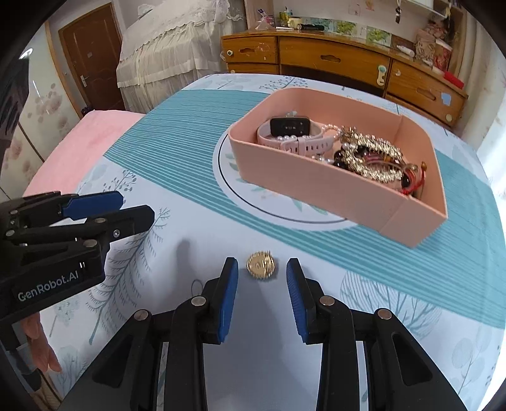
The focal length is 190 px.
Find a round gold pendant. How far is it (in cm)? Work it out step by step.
Pixel: (261, 264)
Opposite edges: (249, 271), (273, 259)
Apparent span = √((273 − 249)² + (271 − 259)²) = 27 px
Physical span ≈ 1.9 cm
Distance = focal length × physical span ÷ apparent span = 190 × 1.9 ÷ 27 = 13.4 cm
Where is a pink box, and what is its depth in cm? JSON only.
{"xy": [404, 218], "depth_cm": 10.8}
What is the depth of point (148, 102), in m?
1.244
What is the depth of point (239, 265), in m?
0.135
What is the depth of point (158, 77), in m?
0.992
